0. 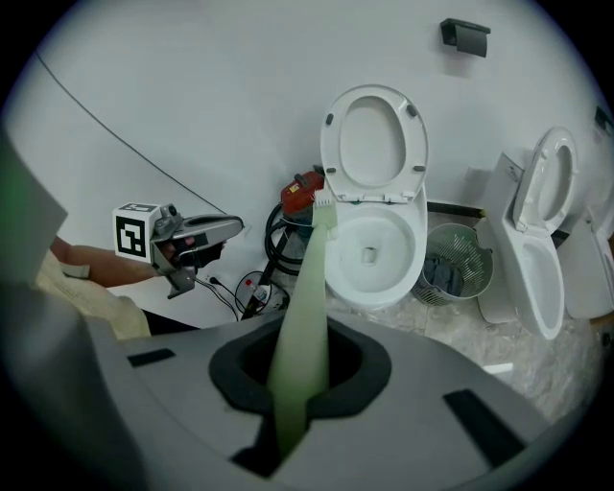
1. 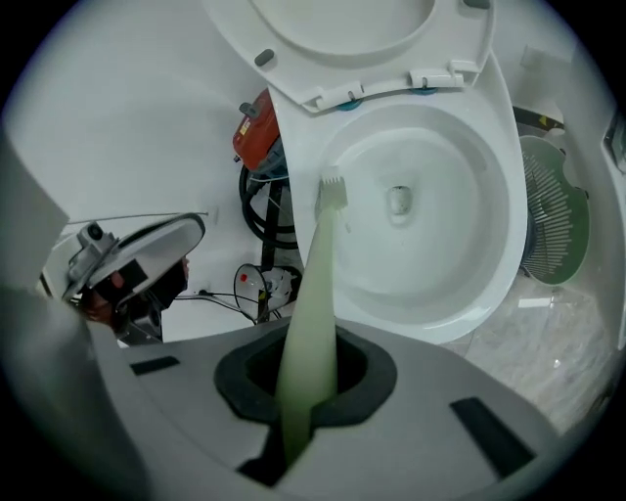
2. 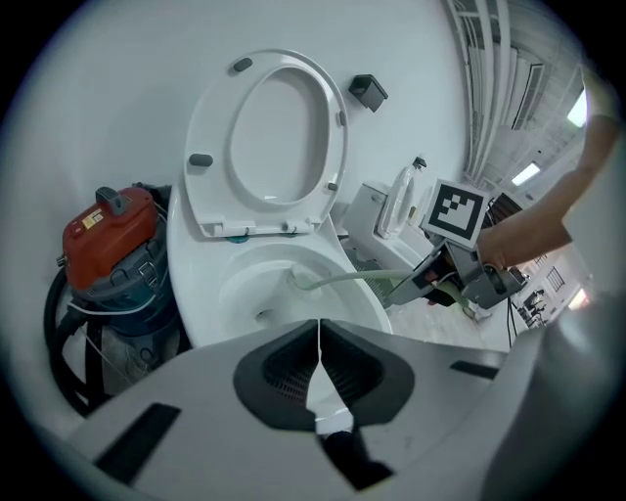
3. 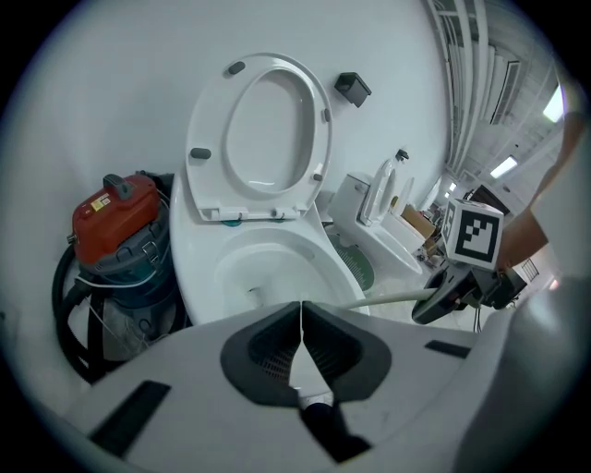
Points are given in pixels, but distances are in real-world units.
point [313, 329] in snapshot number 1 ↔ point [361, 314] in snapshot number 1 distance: 0.159 metres
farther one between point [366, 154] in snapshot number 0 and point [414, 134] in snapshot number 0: Point [366, 154] in snapshot number 0
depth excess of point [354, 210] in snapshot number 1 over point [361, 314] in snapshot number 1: 0.132 metres
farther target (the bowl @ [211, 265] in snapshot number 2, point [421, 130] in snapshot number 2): Point [421, 130] in snapshot number 2
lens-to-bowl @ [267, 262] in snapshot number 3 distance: 0.436 metres
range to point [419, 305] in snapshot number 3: 0.170 metres
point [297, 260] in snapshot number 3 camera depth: 0.451 metres
